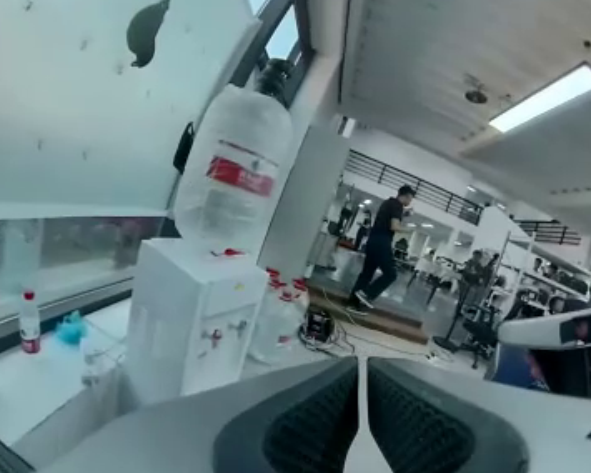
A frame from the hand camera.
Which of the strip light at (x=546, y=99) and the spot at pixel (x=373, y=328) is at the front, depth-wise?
Going with the strip light at (x=546, y=99).
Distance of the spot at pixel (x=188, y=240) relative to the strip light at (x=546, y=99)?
It's about 2.35 m.
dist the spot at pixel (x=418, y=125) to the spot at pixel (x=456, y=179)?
Close to 2.22 m.
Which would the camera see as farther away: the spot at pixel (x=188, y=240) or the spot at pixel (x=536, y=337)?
The spot at pixel (x=188, y=240), it's more distant.
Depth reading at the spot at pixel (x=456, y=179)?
Roughly 4.59 m.
